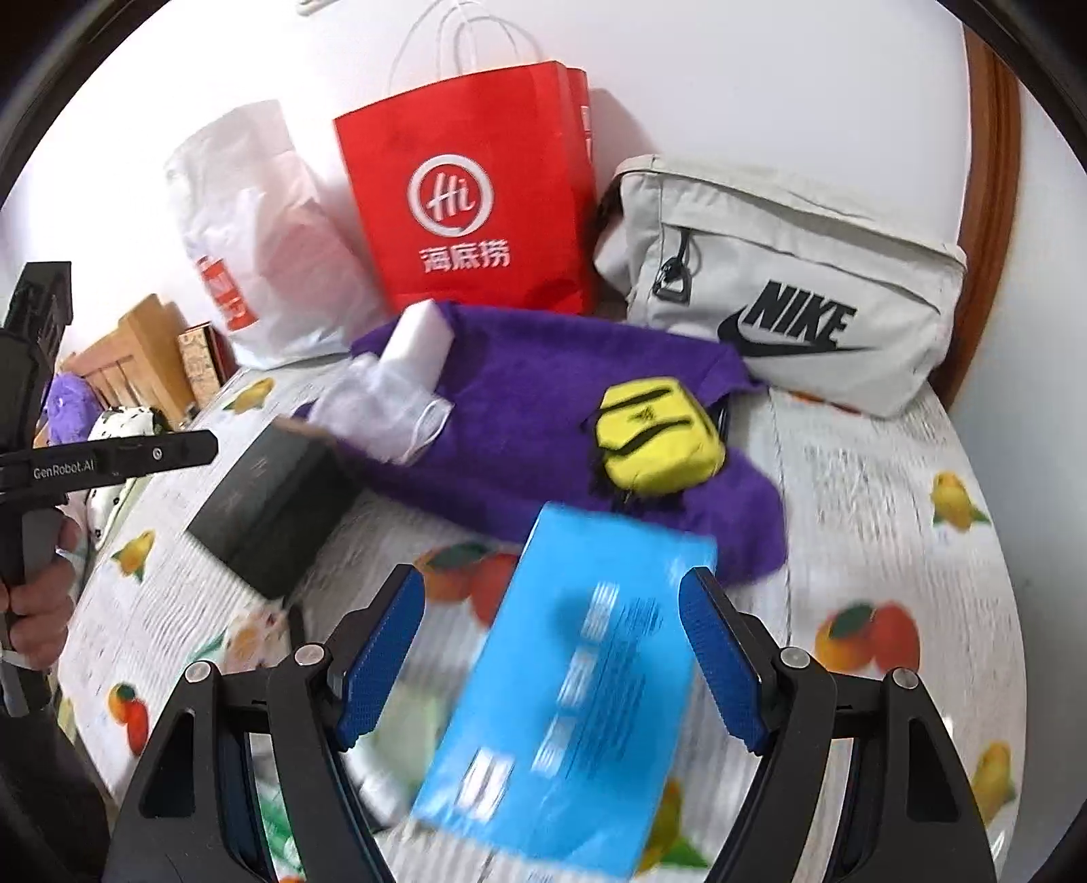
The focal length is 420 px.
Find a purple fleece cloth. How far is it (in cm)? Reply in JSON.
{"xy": [543, 407], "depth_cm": 33.5}
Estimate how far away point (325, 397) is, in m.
0.306
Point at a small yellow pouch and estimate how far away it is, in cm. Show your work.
Position in the image: (655, 434)
Edge pixels: (600, 451), (714, 422)
Span in pixels = √((714 − 600)² + (451 − 422)²) = 118 px
Real span ≈ 7.4 cm
Distance = focal length × real span ÷ span in pixels = 420 × 7.4 ÷ 118 = 26.3 cm
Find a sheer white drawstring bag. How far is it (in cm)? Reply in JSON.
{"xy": [388, 407], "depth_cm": 30.8}
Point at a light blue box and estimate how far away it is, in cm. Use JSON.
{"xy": [570, 679], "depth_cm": 14.3}
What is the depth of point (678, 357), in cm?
33.2
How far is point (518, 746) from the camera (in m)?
0.127
